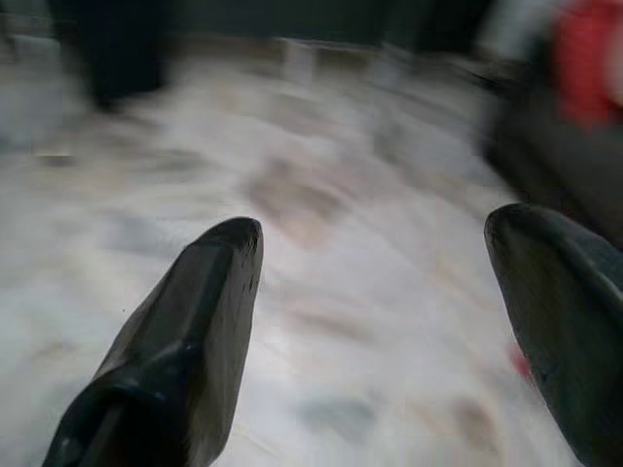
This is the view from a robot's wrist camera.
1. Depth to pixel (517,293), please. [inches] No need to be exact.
3 in
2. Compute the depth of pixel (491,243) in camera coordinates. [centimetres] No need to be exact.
10 cm
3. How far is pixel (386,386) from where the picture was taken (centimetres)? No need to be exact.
92 cm
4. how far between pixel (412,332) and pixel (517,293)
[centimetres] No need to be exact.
98 cm
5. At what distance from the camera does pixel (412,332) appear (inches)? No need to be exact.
40 in
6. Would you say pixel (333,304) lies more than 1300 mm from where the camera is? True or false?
false
